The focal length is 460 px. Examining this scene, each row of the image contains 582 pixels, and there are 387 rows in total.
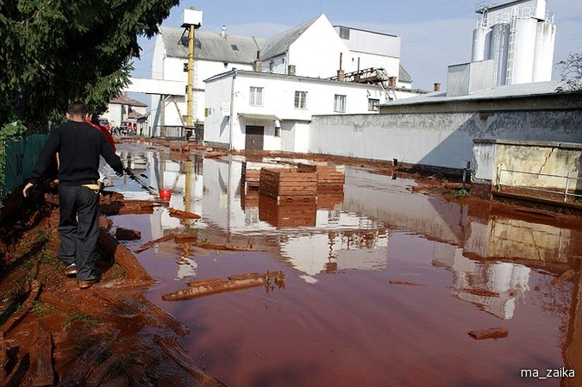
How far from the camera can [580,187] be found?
13945 millimetres

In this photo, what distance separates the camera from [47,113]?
44.2 ft

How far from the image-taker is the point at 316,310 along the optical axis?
5.04 m

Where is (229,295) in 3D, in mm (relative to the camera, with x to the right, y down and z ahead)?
(-719, 1195, 5375)

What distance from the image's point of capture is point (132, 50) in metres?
13.5

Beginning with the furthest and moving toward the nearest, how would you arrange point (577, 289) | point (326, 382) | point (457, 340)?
point (577, 289)
point (457, 340)
point (326, 382)

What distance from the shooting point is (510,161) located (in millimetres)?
14273

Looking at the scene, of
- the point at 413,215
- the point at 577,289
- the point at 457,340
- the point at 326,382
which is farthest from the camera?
the point at 413,215

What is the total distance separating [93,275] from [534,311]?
5.12 meters

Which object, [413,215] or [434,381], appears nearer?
[434,381]

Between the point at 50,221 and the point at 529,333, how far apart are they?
22.3 feet

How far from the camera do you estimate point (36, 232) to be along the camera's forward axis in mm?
6883

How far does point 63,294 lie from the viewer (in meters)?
4.80

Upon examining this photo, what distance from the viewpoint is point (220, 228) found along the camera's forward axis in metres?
9.10

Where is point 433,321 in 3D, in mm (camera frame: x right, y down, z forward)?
(1531, 1383, 4926)

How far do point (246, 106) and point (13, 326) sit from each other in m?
35.0

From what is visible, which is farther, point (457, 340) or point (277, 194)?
point (277, 194)

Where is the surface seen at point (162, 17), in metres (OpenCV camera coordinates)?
(-3.84, -5.26, 13.70)

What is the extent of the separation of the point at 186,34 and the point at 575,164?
52444 millimetres

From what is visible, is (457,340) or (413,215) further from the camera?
(413,215)

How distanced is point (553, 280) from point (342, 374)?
15.0ft

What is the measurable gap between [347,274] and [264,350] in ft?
8.77

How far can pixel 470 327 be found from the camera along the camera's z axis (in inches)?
189
